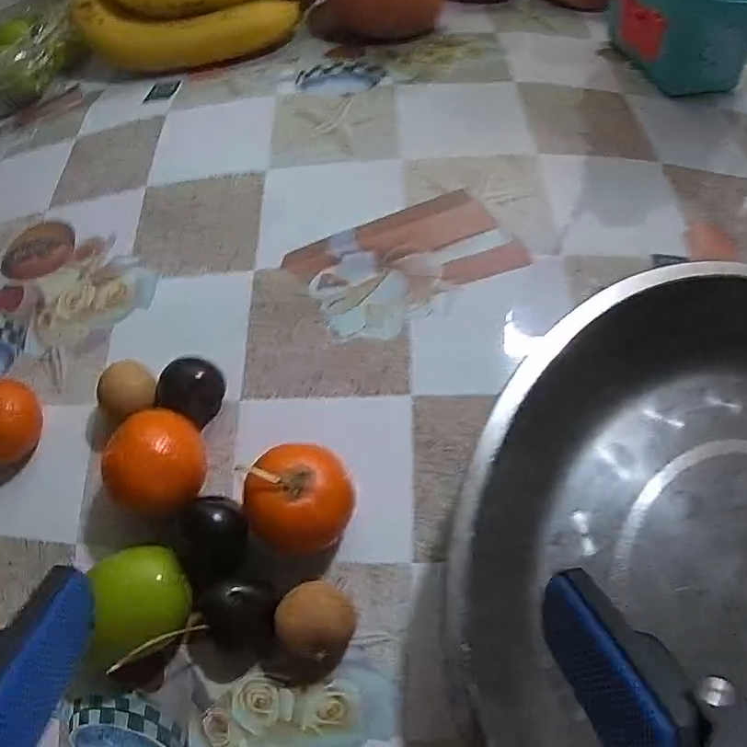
[request] Is the small round brown fruit located at (314, 615) sitting left or right of the steel bowl located at (707, 441) in the photo?
[reply] Left.
[request] Is a finger opening of 1 centimeter wide enough for the small round brown fruit located at (314, 615)? (yes/no)
[reply] No.
[request] Ignoring horizontal offset, is the small round brown fruit located at (314, 615) down or up from the steel bowl located at (707, 441) in the frame?
[reply] Down.
